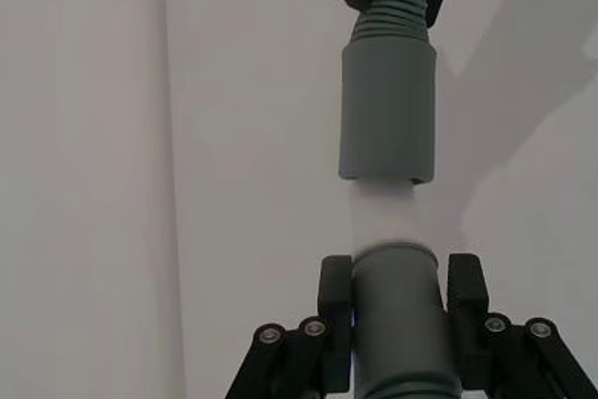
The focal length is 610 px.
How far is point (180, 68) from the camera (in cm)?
39.9
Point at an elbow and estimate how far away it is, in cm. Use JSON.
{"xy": [397, 329], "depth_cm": 15.4}
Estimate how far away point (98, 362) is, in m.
0.369
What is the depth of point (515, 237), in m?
0.249
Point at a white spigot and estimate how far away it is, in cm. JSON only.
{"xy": [388, 214], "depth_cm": 16.9}
